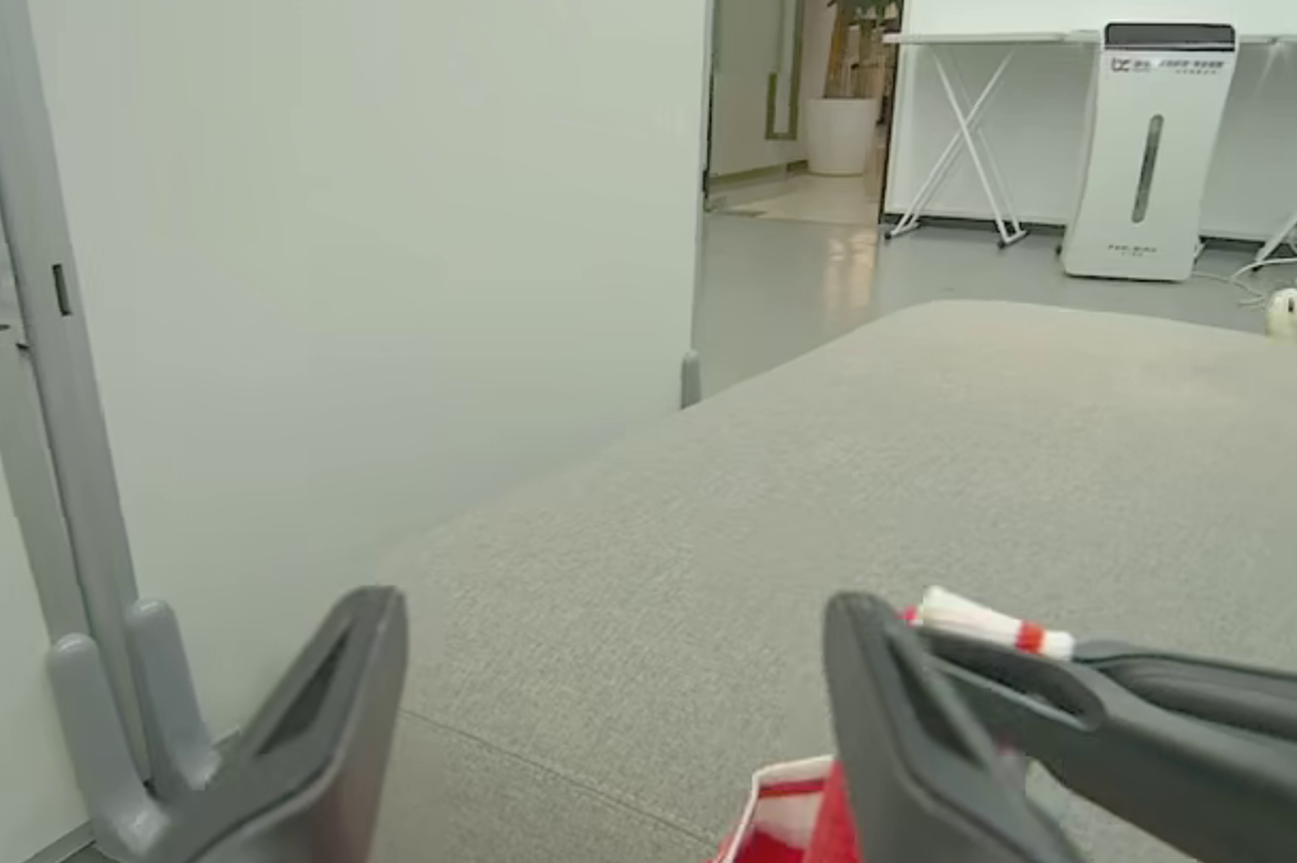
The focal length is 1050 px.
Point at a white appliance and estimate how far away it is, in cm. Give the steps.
Pixel: (1165, 65)
Endpoints: (1085, 138), (1209, 161)
Span in pixels = sqrt((1209 - 1085)**2 + (161 - 138)**2) = 126 px
Actual span ~ 34.5 cm
Distance = focal length * actual span / span in pixels = 1050 * 34.5 / 126 = 287.5 cm
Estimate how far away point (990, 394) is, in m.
0.84
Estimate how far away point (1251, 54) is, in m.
3.03
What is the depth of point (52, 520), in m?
0.74
